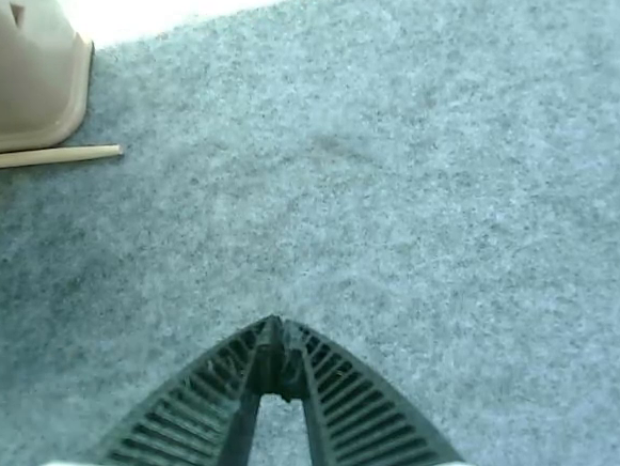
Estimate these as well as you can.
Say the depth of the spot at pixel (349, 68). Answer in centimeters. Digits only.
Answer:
21.6
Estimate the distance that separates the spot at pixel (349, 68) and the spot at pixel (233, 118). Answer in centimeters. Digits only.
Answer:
5.7
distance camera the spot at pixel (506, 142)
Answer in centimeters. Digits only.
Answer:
19.5
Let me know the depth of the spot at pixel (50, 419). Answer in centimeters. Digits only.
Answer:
15.9
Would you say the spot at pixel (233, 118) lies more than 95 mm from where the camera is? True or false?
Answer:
true
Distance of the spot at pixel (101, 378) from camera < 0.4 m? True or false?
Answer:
true
